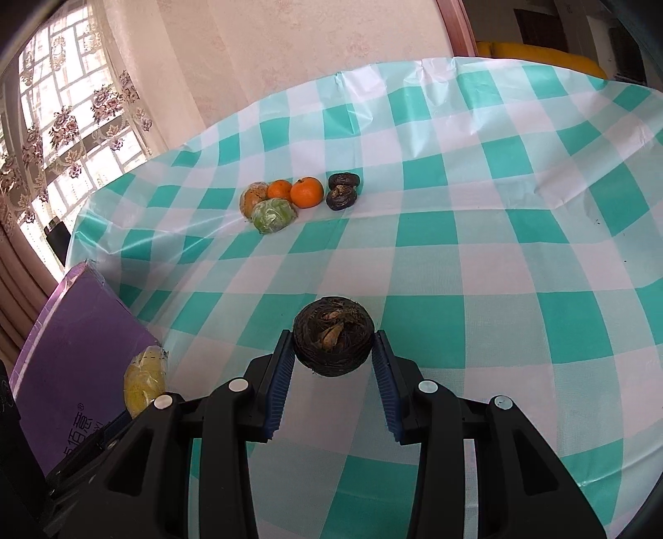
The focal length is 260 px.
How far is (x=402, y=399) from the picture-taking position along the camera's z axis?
2.82 inches

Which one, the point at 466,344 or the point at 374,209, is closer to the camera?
the point at 466,344

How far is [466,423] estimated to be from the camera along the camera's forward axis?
0.063m

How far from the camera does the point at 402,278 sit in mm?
195

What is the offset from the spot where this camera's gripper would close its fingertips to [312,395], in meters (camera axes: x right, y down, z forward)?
(-0.014, 0.038, 0.017)

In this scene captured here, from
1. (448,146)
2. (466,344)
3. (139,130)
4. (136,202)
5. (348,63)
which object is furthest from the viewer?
(139,130)

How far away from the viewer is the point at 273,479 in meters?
0.109

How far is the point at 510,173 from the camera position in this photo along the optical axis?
0.232m

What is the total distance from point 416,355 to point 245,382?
0.105 metres

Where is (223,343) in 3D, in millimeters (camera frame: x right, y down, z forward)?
(-96, 59, 203)

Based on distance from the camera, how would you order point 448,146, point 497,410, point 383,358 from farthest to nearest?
point 448,146
point 383,358
point 497,410

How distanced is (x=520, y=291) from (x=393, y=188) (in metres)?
0.210

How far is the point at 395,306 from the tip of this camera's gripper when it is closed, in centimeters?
6.6

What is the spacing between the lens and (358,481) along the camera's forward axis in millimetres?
100

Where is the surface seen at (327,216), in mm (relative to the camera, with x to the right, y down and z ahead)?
(-7, -72, 306)

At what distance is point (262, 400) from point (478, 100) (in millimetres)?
393

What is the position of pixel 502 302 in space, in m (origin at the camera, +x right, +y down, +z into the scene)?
(0.116, 0.018, 0.148)

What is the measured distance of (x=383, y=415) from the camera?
0.408 feet

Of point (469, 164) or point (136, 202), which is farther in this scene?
point (136, 202)

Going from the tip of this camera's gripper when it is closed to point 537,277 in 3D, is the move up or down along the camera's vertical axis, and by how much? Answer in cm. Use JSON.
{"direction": "up", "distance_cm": 3.5}

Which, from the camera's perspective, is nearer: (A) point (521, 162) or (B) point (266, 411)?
(B) point (266, 411)

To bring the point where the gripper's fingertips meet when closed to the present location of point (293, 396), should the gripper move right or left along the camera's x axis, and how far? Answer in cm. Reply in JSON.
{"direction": "left", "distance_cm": 2.7}

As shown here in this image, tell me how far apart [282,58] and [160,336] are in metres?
0.915

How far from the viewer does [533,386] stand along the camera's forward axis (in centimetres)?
10.1

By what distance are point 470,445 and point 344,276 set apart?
16.0cm

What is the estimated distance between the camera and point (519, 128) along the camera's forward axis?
222 millimetres

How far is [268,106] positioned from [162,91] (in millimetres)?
761
